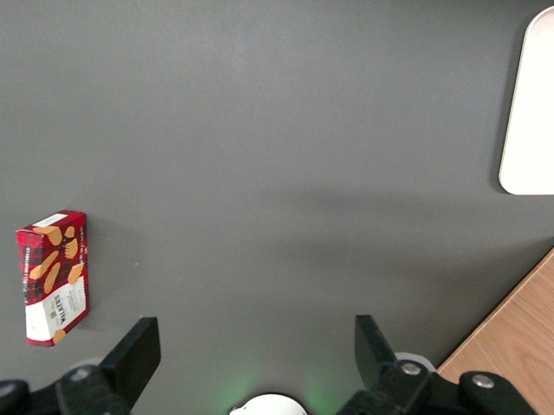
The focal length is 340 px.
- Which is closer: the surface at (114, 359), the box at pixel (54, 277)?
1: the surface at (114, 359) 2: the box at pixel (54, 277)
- 1
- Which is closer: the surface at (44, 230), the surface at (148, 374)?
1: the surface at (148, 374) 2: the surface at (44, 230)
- 1
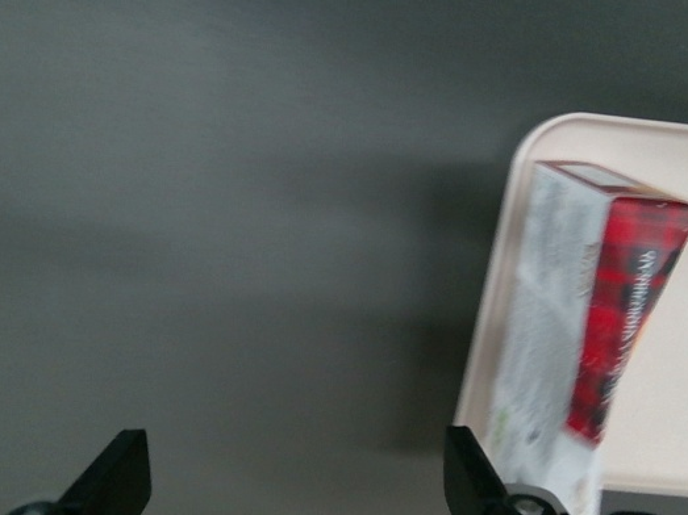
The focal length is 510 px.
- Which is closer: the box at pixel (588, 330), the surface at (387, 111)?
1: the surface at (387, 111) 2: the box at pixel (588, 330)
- 2
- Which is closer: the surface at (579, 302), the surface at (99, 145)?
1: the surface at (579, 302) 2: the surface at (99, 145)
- 1
